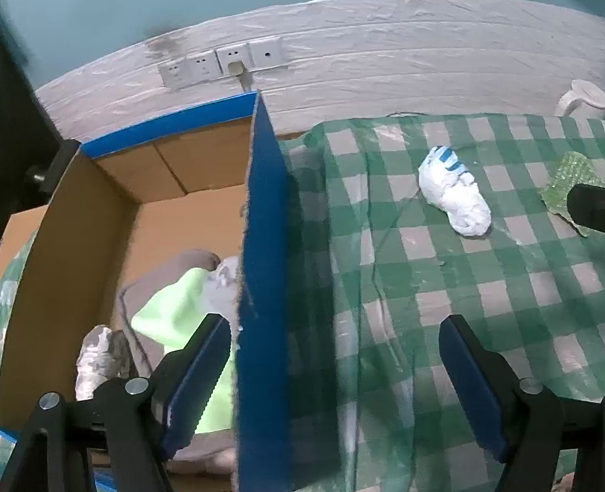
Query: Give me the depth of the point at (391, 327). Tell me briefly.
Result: It's 25.1cm away.
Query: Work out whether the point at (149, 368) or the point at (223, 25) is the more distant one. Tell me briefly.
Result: Farther: the point at (223, 25)
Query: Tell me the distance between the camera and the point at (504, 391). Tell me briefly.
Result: It's roughly 6.8cm from the lens.
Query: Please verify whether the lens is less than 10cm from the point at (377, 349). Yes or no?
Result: no
